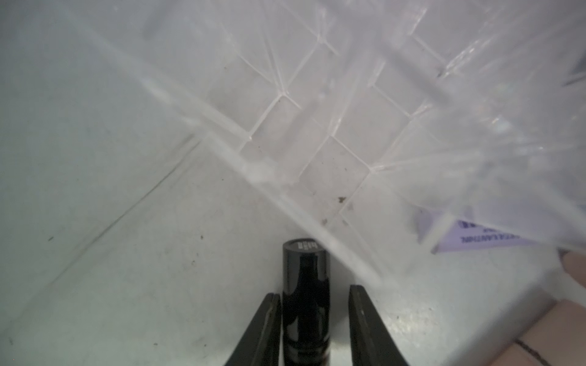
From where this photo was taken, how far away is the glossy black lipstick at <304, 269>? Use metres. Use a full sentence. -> The range from the camera to the glossy black lipstick at <304, 269> is 0.079 m.
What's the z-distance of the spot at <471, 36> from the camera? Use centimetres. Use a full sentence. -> Seen from the camera, the spot at <471, 36> lies at a depth of 8.8 cm.
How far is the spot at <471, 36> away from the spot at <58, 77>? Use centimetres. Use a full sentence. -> The real-world distance between the spot at <471, 36> and the spot at <58, 77> is approximately 18.0 cm.
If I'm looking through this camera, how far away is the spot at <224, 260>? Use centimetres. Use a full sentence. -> The camera is separated from the spot at <224, 260> by 9.4 cm.
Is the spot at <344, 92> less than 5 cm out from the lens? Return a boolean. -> false
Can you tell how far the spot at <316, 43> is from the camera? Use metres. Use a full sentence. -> The z-distance from the camera to the spot at <316, 43> is 0.089 m.
